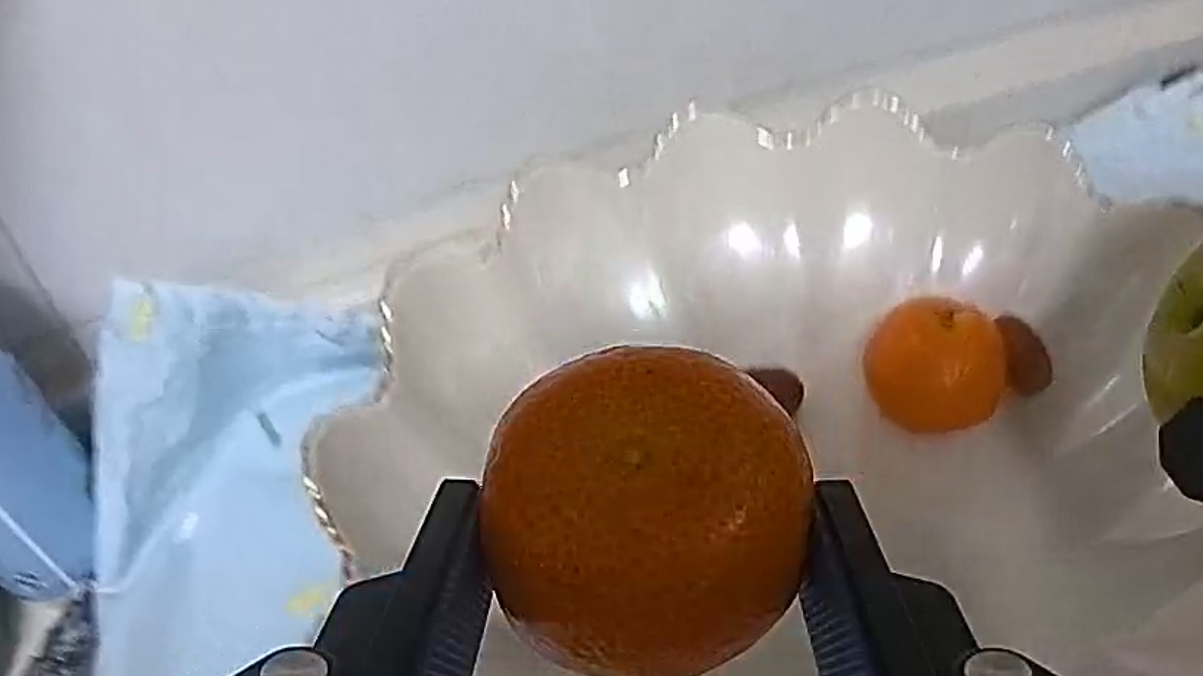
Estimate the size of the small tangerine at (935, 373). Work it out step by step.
Physical span ≈ 4.3 cm
Endpoints: (935, 295), (935, 433)
Span in the image = 433 - 295 = 138 px
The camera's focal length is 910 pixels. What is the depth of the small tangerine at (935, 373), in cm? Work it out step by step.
Depth = focal length × physical span / span in the image = 910 × 4.3 / 138 = 28.4 cm
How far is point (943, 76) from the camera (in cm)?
36.6
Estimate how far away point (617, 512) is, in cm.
9.9
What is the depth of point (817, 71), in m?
0.345
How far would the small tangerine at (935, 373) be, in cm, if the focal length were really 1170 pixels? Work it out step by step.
Depth = focal length × physical span / span in the image = 1170 × 4.3 / 138 = 36.5 cm
